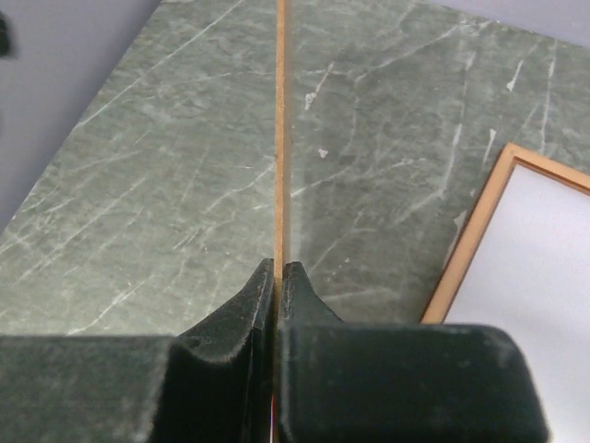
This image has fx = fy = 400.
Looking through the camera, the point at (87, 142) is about 52.7 cm away.
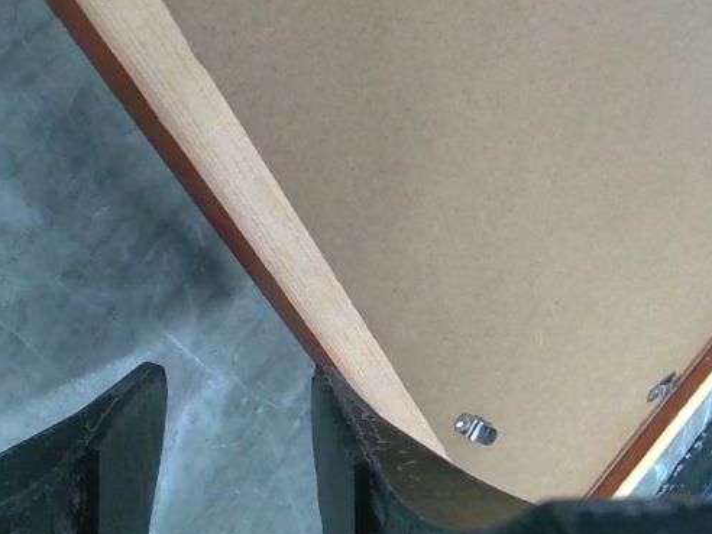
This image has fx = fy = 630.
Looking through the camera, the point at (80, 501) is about 7.3 cm away.
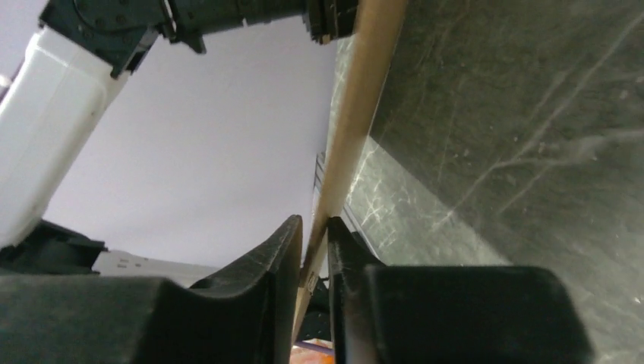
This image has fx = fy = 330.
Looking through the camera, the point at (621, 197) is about 17.1 cm away.
